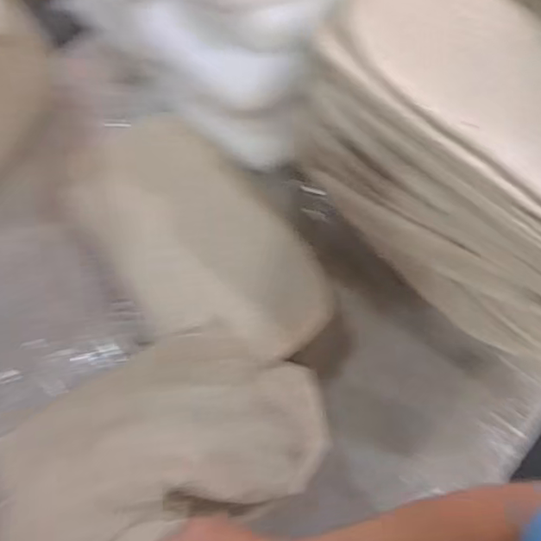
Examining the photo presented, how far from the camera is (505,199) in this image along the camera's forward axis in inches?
20.29

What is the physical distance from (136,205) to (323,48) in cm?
39.9

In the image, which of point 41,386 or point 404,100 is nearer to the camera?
point 404,100

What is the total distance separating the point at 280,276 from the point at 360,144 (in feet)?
0.702

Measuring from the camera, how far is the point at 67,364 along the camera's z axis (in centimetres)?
82.4

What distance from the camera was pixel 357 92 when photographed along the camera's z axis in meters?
0.592

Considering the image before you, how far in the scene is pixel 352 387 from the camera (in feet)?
2.395

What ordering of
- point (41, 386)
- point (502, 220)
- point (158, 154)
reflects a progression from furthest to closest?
point (158, 154) → point (41, 386) → point (502, 220)

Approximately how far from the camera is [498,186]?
20.34 inches

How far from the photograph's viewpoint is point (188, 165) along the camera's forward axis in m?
0.878

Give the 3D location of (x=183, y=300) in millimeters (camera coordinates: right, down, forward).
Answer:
(-104, 38, 708)

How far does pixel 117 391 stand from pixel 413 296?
0.407 meters

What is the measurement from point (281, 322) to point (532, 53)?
45.0cm

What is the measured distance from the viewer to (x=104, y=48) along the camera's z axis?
1.093 m

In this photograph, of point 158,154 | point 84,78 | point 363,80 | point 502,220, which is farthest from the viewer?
point 84,78

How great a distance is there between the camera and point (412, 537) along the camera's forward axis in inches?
15.80

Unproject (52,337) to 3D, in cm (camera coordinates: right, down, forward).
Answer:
(-30.6, 9.8, 84.2)

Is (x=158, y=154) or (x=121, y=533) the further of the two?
(x=158, y=154)

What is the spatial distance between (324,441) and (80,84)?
74.9 cm

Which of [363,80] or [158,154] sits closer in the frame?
[363,80]

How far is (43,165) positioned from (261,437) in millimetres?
548

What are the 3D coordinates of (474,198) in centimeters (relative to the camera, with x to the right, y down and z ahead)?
(20.4, -7.2, 54.7)

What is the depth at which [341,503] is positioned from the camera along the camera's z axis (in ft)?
2.236
